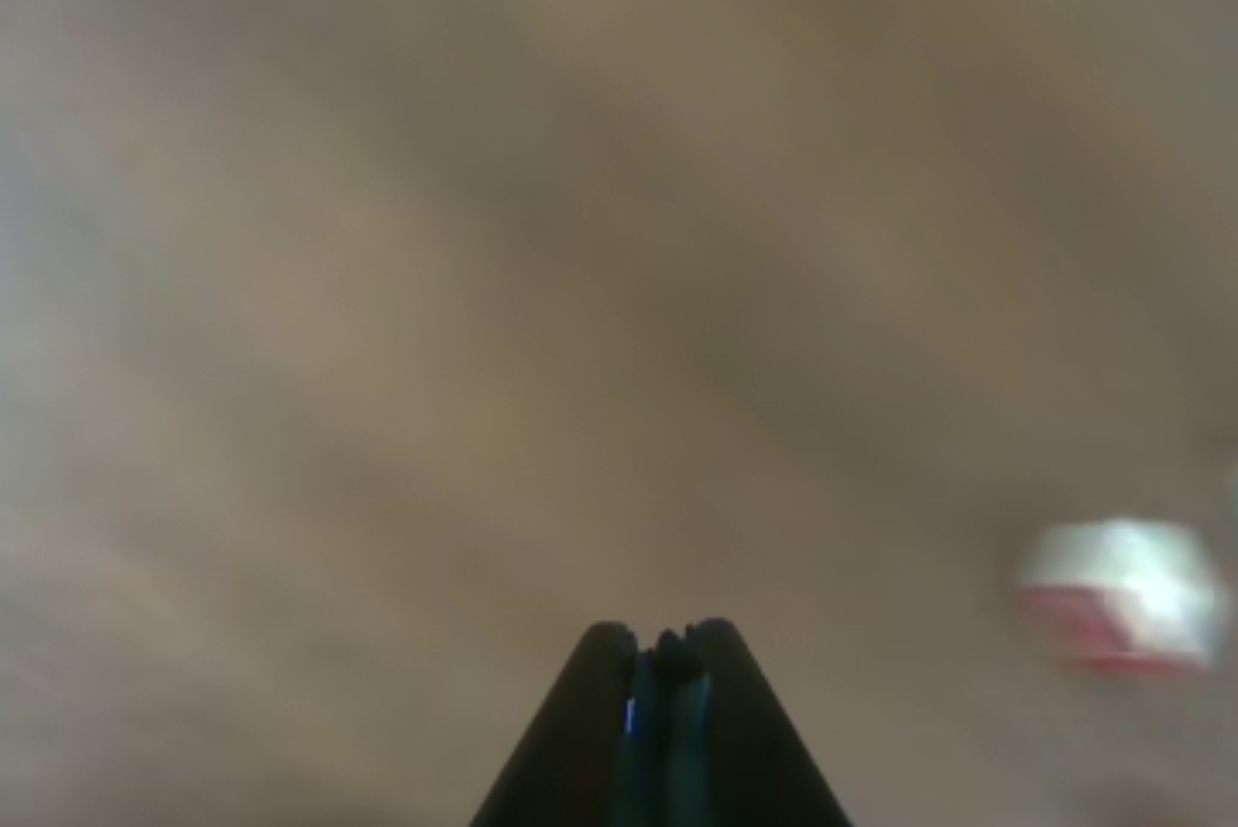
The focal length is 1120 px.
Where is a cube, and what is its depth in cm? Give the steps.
Pixel: (1126, 595)
Edges: (1124, 519), (1124, 670)
Size in pixels = 670 − 519 = 151 px
True size ≈ 4.3 cm
Distance = focal length × true size ÷ size in pixels = 1120 × 4.3 ÷ 151 = 31.9 cm
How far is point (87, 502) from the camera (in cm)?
19.5
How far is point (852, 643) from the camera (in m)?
0.284
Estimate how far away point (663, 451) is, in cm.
26.9
